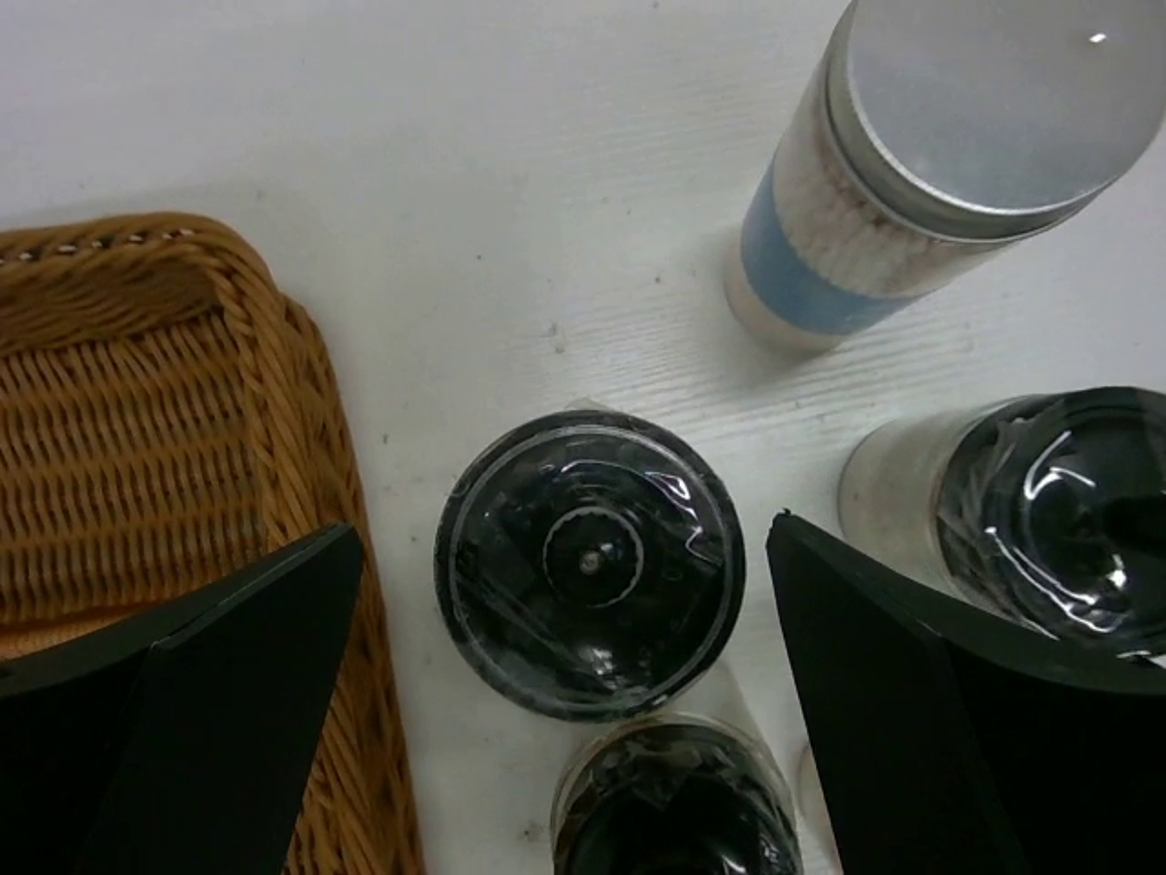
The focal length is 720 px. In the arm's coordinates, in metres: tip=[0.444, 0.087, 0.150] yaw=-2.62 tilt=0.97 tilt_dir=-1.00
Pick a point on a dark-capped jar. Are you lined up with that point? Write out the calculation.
Dark-capped jar: pixel (587, 562)
Where the gripper would land if it went straight down: (562, 536)
Error right in the picture: about 0.006 m
Error up in the picture: about -0.004 m
Picture right, in the arm's axes = (cos(yaw), sin(yaw)) = (cos(-2.62), sin(-2.62)) = (-0.867, -0.498)
Picture up, in the arm's axes = (-sin(yaw), cos(yaw)) = (0.498, -0.867)
Move = error right * picture right + error up * picture up = 0.006 * (-0.867, -0.498) + (-0.004) * (0.498, -0.867) = (-0.007, 0.000) m
Goal = tip + move = (0.444, 0.087) + (-0.007, 0.000) = (0.437, 0.087) m
Distance to move = sqrt((-0.007)^2 + 0.000^2) = 0.007 m
Lined up (within 0.02 m)? 0.007 < 0.02, so yes
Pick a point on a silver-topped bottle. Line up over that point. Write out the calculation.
Silver-topped bottle: pixel (966, 146)
Where the gripper would land if it went straight down: (562, 536)
Error right in the picture: about 0.074 m
Error up in the picture: about 0.067 m
Picture right, in the arm's axes = (cos(yaw), sin(yaw)) = (cos(-2.62), sin(-2.62)) = (-0.867, -0.498)
Picture up, in the arm's axes = (-sin(yaw), cos(yaw)) = (0.498, -0.867)
Move = error right * picture right + error up * picture up = 0.074 * (-0.867, -0.498) + 0.067 * (0.498, -0.867) = (-0.031, -0.095) m
Goal = tip + move = (0.444, 0.087) + (-0.031, -0.095) = (0.413, -0.008) m
Distance to move = sqrt((-0.031)^2 + (-0.095)^2) = 0.100 m
Lined up before moving (within 0.02 m)? 0.100 >= 0.02, so no
